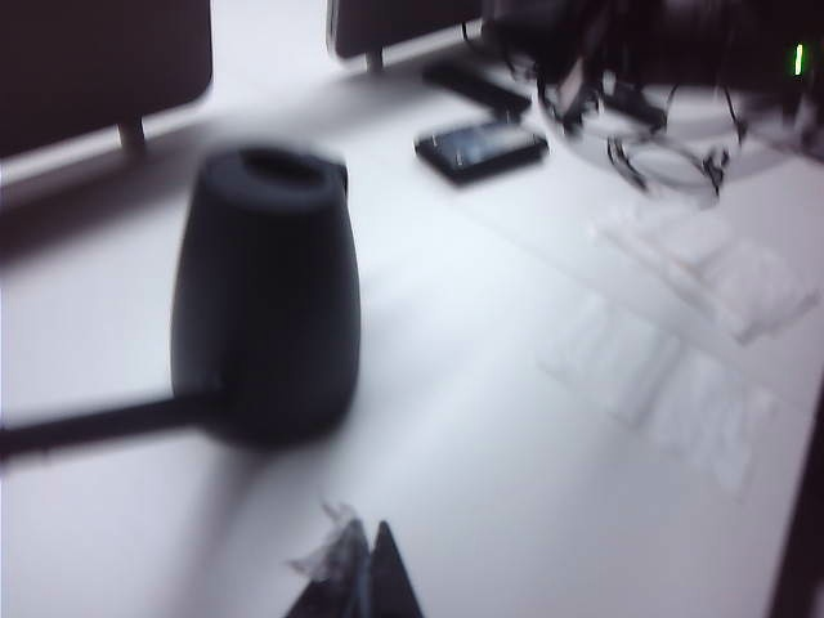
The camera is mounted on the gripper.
Operator: Give the horizontal offset in the image from the fingertips to the can at pixel (264, 296). Tell me briefly.
Robot: It comes to 3.4 inches to the left.
Operator: Depth to the can at pixel (264, 296), please. Tell me briefly.
Robot: That's 13.5 inches.
